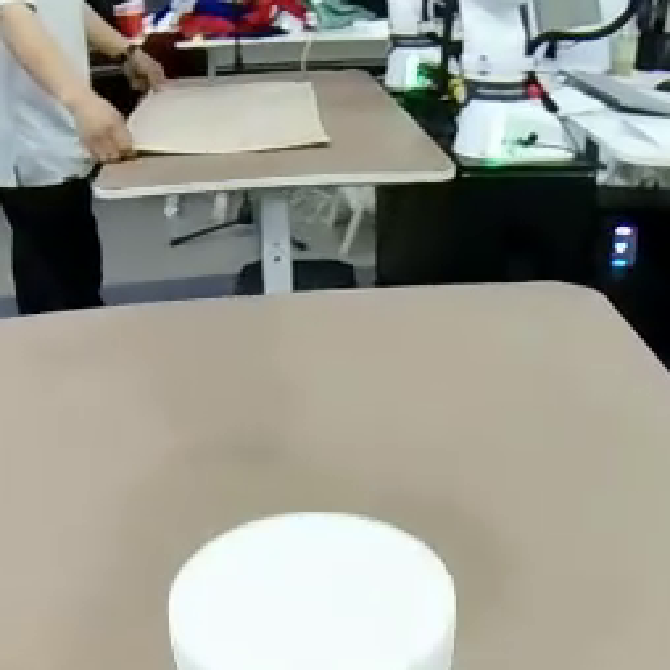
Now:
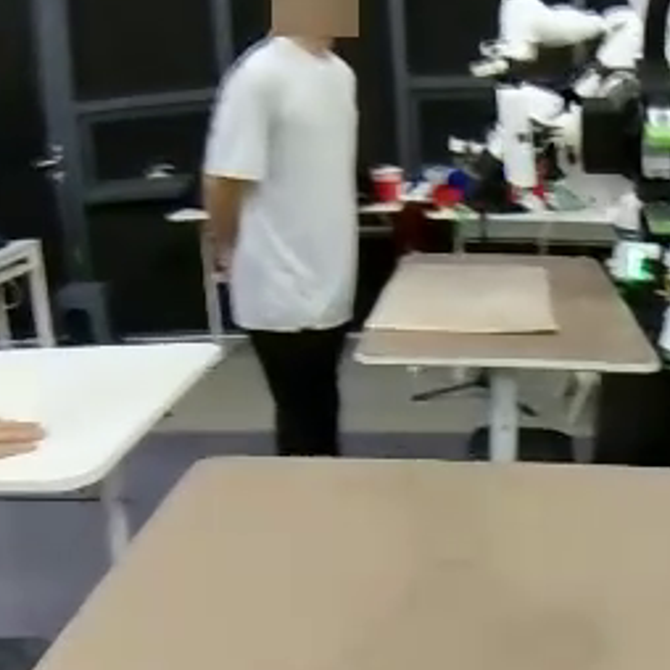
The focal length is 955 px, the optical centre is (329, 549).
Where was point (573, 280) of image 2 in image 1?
[343, 93]
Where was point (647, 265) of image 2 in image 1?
[426, 71]
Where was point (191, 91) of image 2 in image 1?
out of view
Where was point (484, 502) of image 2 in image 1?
[267, 348]
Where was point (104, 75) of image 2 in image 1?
out of view
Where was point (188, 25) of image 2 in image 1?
out of view
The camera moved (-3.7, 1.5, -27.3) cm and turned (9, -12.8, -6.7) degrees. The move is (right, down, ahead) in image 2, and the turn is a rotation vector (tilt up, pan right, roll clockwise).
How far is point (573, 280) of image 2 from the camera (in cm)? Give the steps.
In image 1: (343, 93)
Lens distortion: too large to triangulate
Estimated depth ~ 239.1 cm
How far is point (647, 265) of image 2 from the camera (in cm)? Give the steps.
In image 1: (426, 71)
Lens distortion: too large to triangulate
Estimated depth ~ 245.9 cm
